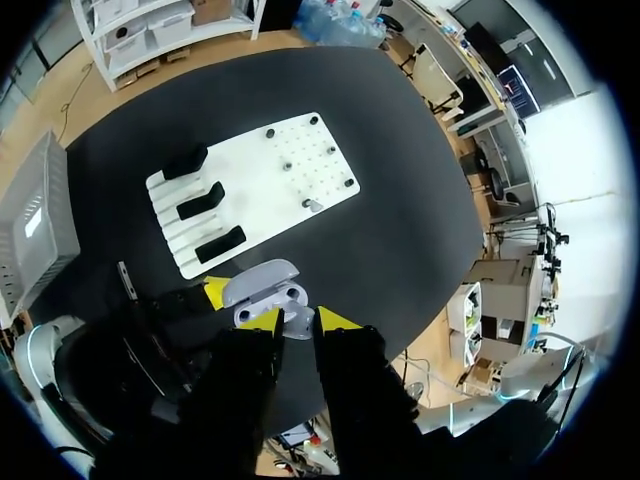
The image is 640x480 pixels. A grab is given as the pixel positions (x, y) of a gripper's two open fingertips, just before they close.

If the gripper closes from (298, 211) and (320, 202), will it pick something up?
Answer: Yes

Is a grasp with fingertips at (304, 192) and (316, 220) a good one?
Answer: Yes

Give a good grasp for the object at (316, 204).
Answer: [[294, 219], [321, 196]]

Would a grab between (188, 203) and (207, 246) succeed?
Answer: No

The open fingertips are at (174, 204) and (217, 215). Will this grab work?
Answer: No

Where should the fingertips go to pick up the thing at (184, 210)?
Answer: [[196, 191], [209, 220]]

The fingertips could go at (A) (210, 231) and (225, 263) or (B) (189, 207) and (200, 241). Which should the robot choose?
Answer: A

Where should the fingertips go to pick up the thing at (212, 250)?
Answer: [[214, 230], [228, 260]]

